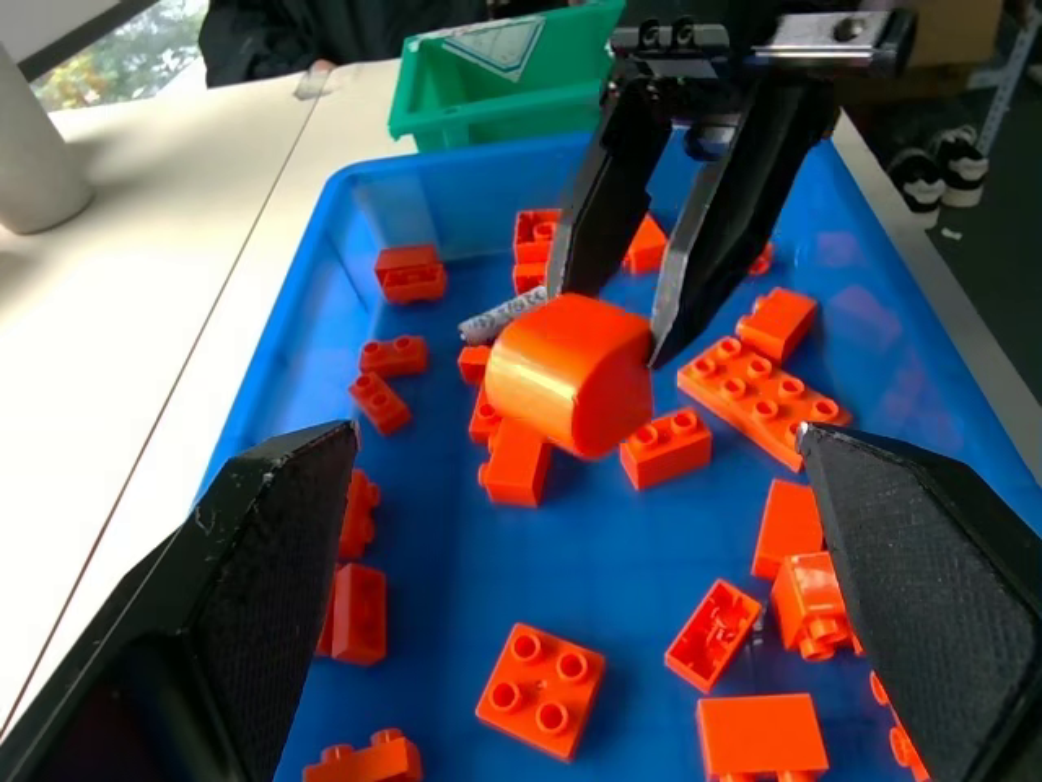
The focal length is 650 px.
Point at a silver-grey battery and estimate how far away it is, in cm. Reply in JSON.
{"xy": [479, 329], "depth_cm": 29.0}
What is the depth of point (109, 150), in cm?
55.2
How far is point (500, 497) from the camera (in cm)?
24.0
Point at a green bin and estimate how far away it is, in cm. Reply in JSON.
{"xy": [523, 77], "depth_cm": 41.3}
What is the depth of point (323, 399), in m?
0.26
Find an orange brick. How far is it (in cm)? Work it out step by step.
Location: (541, 691)
Endpoints: (522, 740), (562, 640)
Size in pixels = √((562 − 522)² + (740 − 640)²) = 108 px
Physical size ≈ 3.0 cm
Depth = focal length × physical size ÷ size in pixels = 650 × 3.0 ÷ 108 = 18.1 cm
